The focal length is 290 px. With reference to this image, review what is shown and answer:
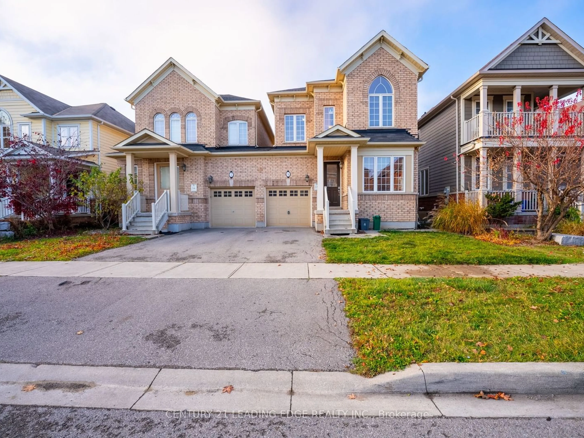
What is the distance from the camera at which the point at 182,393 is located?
8.85 feet

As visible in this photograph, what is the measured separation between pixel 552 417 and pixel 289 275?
425 centimetres

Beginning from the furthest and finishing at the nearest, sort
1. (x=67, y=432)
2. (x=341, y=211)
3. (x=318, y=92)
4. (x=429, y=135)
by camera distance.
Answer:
1. (x=429, y=135)
2. (x=318, y=92)
3. (x=341, y=211)
4. (x=67, y=432)

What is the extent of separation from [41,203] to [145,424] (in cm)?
1457

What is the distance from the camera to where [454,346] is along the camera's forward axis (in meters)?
3.05

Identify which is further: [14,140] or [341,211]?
[14,140]

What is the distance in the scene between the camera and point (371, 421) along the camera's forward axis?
90.7 inches

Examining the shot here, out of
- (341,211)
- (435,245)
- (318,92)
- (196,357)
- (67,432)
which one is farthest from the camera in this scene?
(318,92)

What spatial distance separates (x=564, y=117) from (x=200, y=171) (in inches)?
606

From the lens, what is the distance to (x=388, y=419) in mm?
2337

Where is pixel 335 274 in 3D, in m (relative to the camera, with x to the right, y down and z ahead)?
(0.92, 1.15, 5.92)

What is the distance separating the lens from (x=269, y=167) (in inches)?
598

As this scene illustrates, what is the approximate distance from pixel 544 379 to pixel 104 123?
23460mm

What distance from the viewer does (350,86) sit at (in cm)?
1414

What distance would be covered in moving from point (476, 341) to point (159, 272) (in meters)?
5.87

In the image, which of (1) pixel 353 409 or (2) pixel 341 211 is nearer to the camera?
(1) pixel 353 409

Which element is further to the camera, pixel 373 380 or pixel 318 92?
pixel 318 92

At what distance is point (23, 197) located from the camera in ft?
41.9

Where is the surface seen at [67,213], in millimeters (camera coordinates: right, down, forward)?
(-10502, -259, 13639)

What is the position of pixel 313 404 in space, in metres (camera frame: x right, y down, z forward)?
(0.19, 1.62, 2.51)

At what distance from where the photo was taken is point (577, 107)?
13.0 meters

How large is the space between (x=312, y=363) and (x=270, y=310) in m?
1.35

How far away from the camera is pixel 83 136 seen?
1862cm
